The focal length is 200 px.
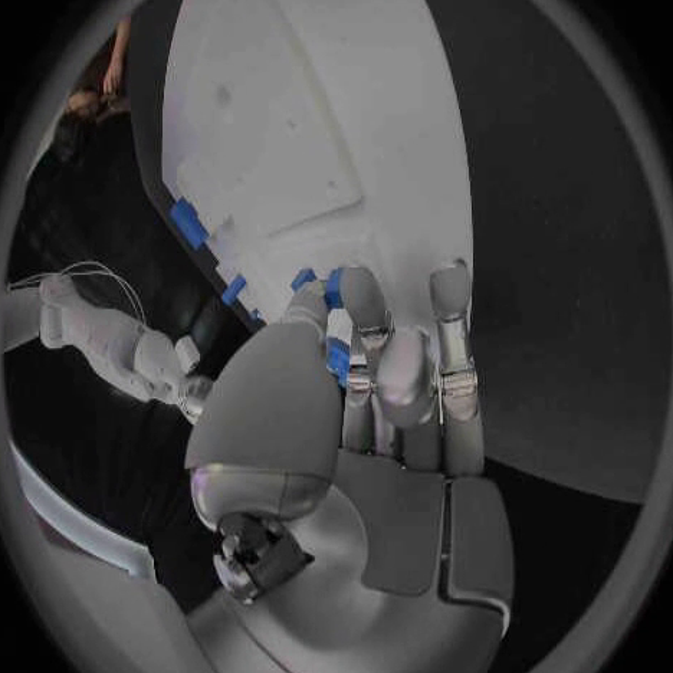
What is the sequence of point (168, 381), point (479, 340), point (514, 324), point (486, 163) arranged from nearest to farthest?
point (486, 163), point (514, 324), point (479, 340), point (168, 381)

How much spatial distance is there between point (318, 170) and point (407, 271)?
7.2cm

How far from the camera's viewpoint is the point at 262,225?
157 millimetres

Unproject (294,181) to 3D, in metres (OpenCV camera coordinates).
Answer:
(-0.027, -0.078, 0.108)

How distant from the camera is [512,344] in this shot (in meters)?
0.09

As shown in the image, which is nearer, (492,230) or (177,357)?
(492,230)

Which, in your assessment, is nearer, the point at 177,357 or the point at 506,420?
the point at 506,420

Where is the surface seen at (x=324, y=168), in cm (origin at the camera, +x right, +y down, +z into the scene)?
(-0.7, -7.2, 9.2)

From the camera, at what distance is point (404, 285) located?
0.412 feet

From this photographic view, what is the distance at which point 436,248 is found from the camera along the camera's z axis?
0.310 feet

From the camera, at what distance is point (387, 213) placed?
98mm

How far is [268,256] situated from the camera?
19.4 cm

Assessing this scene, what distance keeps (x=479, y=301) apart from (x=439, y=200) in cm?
5.5

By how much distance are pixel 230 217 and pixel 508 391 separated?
29.4cm

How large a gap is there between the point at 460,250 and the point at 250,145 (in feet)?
0.46

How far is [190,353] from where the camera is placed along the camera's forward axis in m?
0.31

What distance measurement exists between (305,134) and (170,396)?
1.283 ft

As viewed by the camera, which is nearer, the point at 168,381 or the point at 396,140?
the point at 396,140

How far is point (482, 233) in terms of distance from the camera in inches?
2.89

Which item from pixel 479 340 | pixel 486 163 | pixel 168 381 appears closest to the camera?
pixel 486 163

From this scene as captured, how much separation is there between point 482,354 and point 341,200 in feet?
0.42

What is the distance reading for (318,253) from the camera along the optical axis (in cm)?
14.6

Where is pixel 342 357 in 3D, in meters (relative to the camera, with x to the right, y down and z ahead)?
(0.008, 0.020, 0.231)
